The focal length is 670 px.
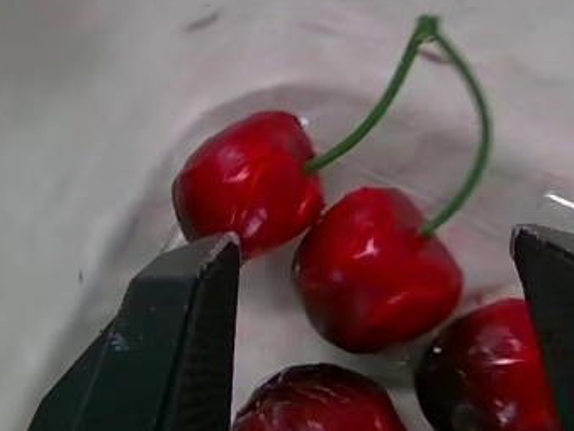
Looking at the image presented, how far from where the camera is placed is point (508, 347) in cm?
11.9

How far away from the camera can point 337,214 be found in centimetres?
13.0

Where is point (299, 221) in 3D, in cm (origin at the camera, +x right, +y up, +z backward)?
(0.3, -0.1, -12.9)

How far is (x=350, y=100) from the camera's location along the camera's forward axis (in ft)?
0.49

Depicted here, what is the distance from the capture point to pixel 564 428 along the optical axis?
90mm

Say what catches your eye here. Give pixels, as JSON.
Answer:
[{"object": "green stem", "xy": [430, 34]}]

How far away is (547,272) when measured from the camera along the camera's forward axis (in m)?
0.10

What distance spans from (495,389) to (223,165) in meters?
0.06

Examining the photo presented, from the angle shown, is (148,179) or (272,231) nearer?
(272,231)

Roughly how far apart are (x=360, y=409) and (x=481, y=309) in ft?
0.10

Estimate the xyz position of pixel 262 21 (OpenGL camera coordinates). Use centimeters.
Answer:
(-0.6, 4.6, -15.6)

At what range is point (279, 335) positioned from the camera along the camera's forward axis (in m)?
0.14

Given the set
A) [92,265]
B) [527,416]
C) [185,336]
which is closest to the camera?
[185,336]

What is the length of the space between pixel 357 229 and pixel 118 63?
0.07 metres

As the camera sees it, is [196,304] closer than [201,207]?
Yes

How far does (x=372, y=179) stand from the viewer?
0.490 ft

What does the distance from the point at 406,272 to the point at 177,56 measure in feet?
0.25

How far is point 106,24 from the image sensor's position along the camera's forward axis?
15.8 centimetres
